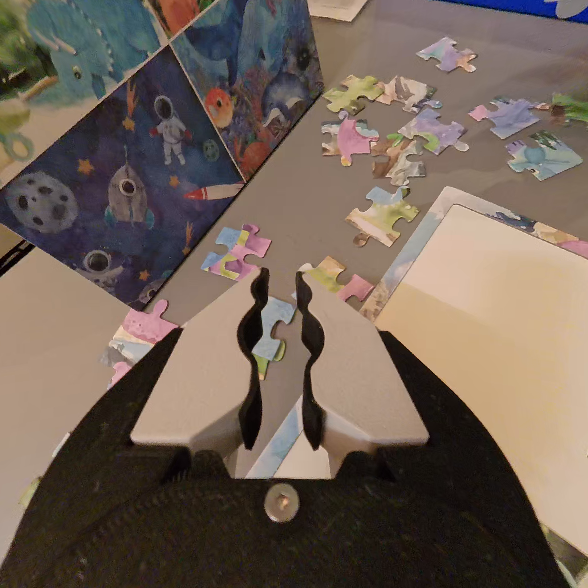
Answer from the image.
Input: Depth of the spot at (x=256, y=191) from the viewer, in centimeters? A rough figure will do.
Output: Roughly 28 cm from the viewpoint.
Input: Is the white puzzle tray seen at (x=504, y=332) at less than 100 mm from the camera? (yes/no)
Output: No
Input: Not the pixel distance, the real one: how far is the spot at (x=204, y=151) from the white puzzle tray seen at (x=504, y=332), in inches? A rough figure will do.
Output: About 10 in.
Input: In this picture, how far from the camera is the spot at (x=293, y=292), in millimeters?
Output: It's roughly 230 mm from the lens.
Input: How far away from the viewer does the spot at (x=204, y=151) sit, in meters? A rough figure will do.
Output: Somewhere near 0.23 m.
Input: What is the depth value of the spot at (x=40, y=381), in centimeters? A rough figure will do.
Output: Its depth is about 21 cm.
